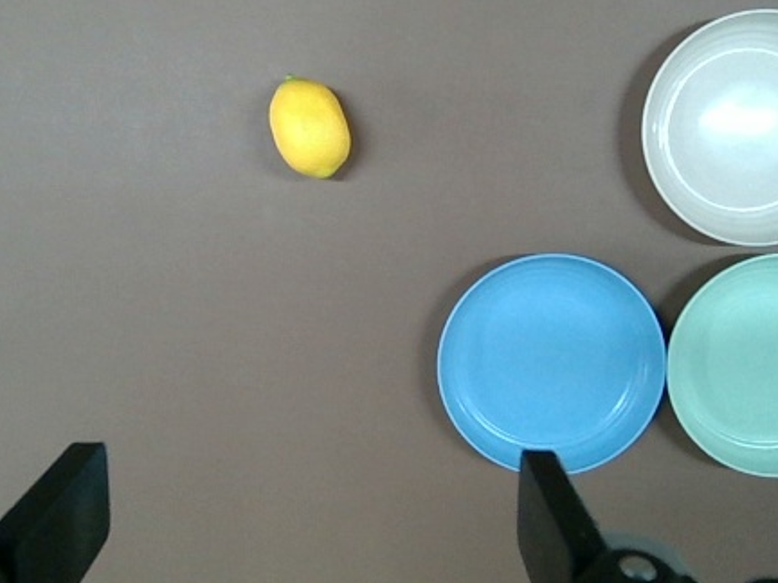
To centre the blue plate at x=551, y=362 in the photo, should the blue plate at x=551, y=362 be slid right or left, as seen from the camera?
A: left B: right
A
If someone wrote a minus sign in front of their answer for the length of the yellow lemon minus the length of the cream plate at x=764, y=126, did they err?
A: no B: yes
A
